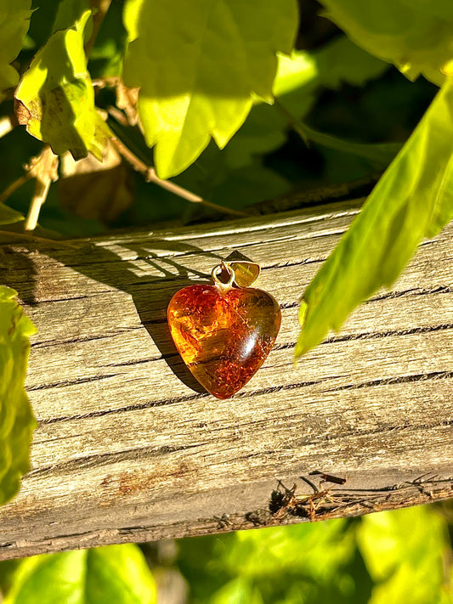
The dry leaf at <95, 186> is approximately 1.8 cm in width.
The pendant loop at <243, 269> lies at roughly 17.8 cm from the camera.
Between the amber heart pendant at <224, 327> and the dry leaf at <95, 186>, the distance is 6.9 cm.
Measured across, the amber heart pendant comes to 2.0 cm.
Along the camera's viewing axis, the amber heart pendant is 17.7 cm out.
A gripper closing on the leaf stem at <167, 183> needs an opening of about 0.2 cm.
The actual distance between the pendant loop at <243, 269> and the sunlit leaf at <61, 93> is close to 4.7 cm.
